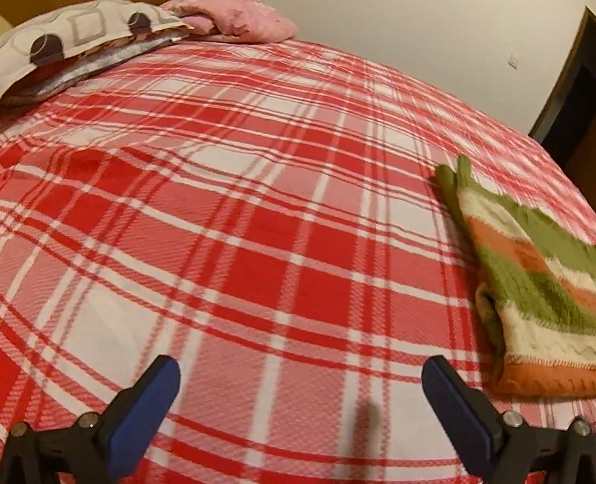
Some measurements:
> please estimate depth for the point at x=264, y=127
Reply in plain English.
The depth of the point at x=264, y=127 is 29.1 cm.
> Quick one: depth of the point at x=477, y=99? Reply in plain English.
The point at x=477, y=99 has a depth from the camera of 165.5 cm.
> distance the point at x=204, y=137 and the point at x=405, y=123
Reply in plain English.
The real-world distance between the point at x=204, y=137 and the point at x=405, y=123 is approximately 31.6 cm.
> Identify whichever of the point at x=407, y=106 and the point at x=405, y=123 lies farther from the camera. Reply in plain English.
Between the point at x=407, y=106 and the point at x=405, y=123, the greater distance from the camera belongs to the point at x=407, y=106.
> Need depth of the point at x=393, y=38 from the camera. Reply in plain English.
The camera is separated from the point at x=393, y=38 by 149.0 cm.
> Give me the direct distance from the point at x=197, y=239 to the point at x=393, y=38. Reply in plain English.
As the crow flies, the point at x=197, y=239 to the point at x=393, y=38 is 201.5 cm.
> Of the point at x=204, y=137 and the point at x=197, y=239, which lies nearer to the camera? Reply in plain English.
Looking at the point at x=204, y=137 and the point at x=197, y=239, the camera sits closer to the point at x=197, y=239.
> Judging from the image, how far is the point at x=477, y=99 from the point at x=407, y=106? Reply in plain English.
The actual distance between the point at x=477, y=99 and the point at x=407, y=106 is close to 176.1 cm.
